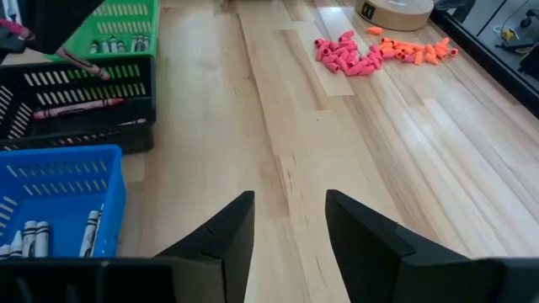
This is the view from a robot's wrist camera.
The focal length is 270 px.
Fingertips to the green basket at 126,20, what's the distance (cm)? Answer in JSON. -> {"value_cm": 42.8}
